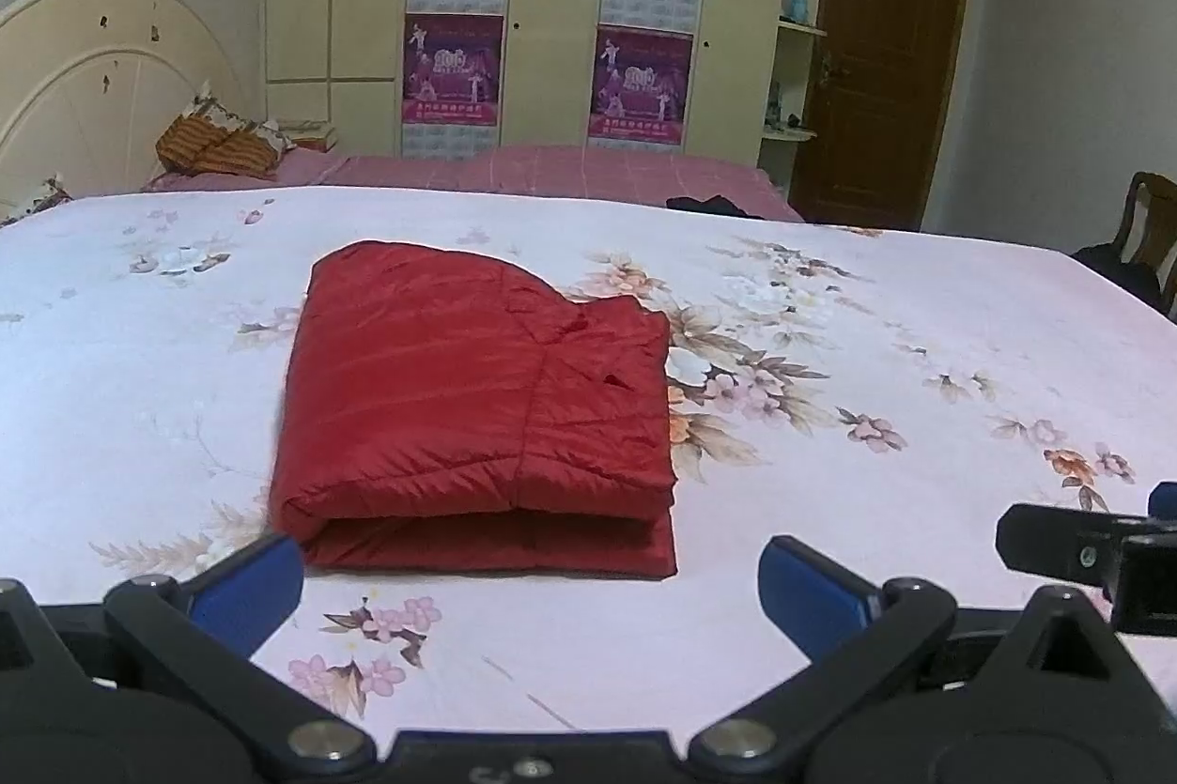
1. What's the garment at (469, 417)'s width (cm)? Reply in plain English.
The estimated width of the garment at (469, 417) is 22.9 cm.
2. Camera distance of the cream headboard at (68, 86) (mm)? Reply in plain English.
The depth of the cream headboard at (68, 86) is 1278 mm.
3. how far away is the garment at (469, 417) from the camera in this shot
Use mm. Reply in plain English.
The range from the camera to the garment at (469, 417) is 364 mm.
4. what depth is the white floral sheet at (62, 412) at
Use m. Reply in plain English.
The camera sees the white floral sheet at (62, 412) at a depth of 0.446 m.
